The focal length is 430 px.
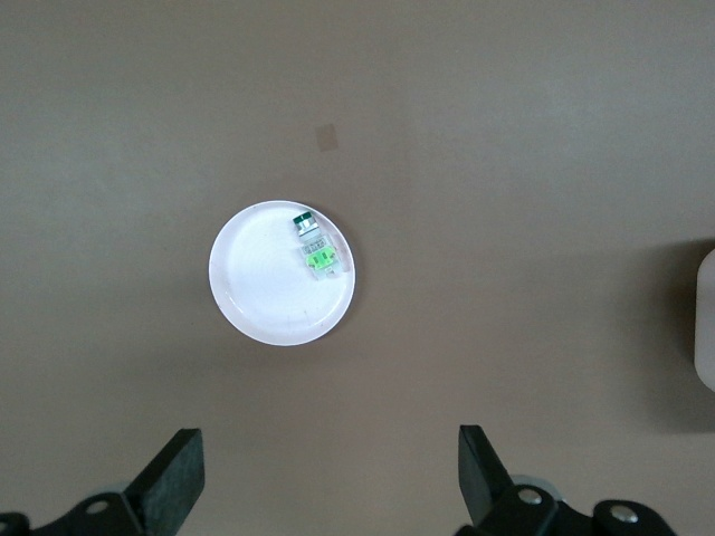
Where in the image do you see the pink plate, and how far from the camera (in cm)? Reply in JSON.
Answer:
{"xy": [269, 295], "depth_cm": 56.3}

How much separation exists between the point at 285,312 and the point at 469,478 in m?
0.454

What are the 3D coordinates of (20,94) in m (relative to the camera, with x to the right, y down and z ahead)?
(-0.427, -0.224, 0.539)

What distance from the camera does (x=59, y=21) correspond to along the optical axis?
52.1cm

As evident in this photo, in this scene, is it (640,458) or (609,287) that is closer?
(609,287)

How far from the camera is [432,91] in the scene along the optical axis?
20.01 inches

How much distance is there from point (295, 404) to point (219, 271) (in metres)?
0.207

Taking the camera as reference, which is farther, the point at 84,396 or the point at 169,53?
the point at 84,396

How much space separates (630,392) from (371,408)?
34.0 cm

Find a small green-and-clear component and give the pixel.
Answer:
(314, 247)

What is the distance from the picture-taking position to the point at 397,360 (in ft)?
1.871

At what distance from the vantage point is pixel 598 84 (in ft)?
1.630

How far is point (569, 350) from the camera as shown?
55.5 centimetres

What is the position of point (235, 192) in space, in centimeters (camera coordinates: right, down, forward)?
(-15.8, -10.1, 54.3)

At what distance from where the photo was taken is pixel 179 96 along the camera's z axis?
20.73 inches

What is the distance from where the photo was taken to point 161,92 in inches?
20.74

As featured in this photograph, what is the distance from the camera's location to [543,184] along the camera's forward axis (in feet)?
1.706

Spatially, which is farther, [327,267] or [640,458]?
[640,458]

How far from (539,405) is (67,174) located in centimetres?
68.4
